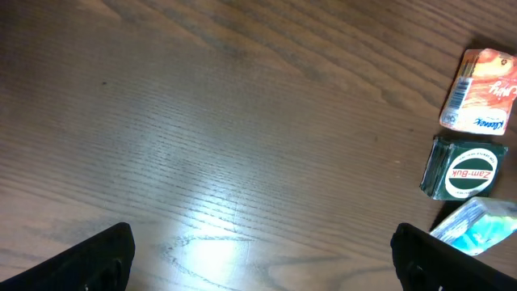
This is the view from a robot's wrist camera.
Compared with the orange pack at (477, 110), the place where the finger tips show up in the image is lower.
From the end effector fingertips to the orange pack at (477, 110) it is 257mm.
